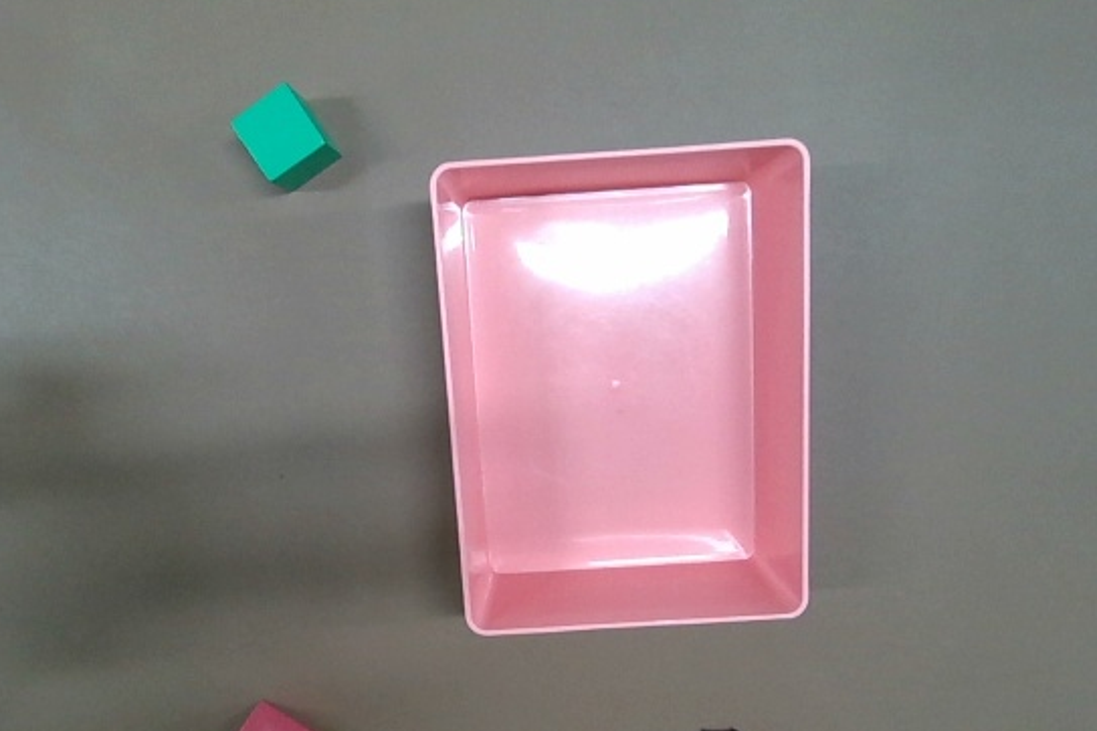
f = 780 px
Question: Edge to edge, how wide is the green cube at column 277, row 130? Use inches.
Answer: 2.0 inches

Question: Work out how far the green cube at column 277, row 130 is from the camera's viewpoint. Use inches.
Answer: 21.1 inches

